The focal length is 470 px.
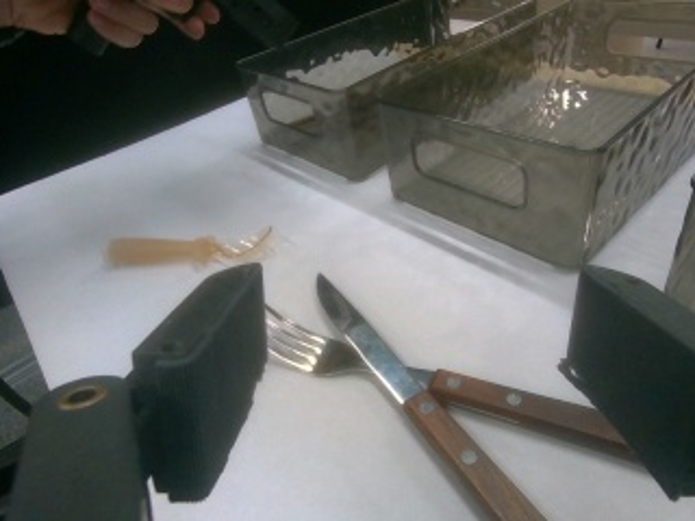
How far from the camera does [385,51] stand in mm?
529

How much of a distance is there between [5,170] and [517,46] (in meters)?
1.206

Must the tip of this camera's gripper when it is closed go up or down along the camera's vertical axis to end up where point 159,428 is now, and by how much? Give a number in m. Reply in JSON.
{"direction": "down", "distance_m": 0.017}

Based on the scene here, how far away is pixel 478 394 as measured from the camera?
20.2 centimetres

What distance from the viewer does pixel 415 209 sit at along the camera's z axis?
0.337 meters

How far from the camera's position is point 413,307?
26.3 cm

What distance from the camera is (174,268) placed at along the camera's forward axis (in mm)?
336

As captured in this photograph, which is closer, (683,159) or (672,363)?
(672,363)

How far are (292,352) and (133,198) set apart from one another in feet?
0.849

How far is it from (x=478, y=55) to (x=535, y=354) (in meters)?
0.247

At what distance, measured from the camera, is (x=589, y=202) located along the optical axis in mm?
229

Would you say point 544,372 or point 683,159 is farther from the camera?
point 683,159

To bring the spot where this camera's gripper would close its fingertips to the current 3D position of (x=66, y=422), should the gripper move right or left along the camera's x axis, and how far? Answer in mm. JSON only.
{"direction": "left", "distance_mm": 50}

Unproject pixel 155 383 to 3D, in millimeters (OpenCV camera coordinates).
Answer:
(-26, 17, 66)

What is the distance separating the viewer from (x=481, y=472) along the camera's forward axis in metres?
0.175

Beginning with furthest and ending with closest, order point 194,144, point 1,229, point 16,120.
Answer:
point 16,120 → point 194,144 → point 1,229

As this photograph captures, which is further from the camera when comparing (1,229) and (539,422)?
(1,229)

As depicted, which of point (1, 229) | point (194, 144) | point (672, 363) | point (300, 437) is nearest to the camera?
point (672, 363)

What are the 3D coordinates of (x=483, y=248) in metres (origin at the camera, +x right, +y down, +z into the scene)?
(0.085, -0.007, 0.291)

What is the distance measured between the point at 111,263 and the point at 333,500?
253mm

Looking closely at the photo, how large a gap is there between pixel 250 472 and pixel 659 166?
0.286 metres

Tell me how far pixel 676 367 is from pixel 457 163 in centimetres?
24.0

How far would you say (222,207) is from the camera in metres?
0.391

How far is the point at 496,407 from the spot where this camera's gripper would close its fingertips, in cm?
11.2

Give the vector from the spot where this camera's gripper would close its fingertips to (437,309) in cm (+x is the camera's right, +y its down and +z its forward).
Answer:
(3.5, 2.0, 14.7)

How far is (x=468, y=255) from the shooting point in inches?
11.39

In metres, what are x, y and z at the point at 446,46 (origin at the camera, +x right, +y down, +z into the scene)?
(0.082, -0.176, 0.383)
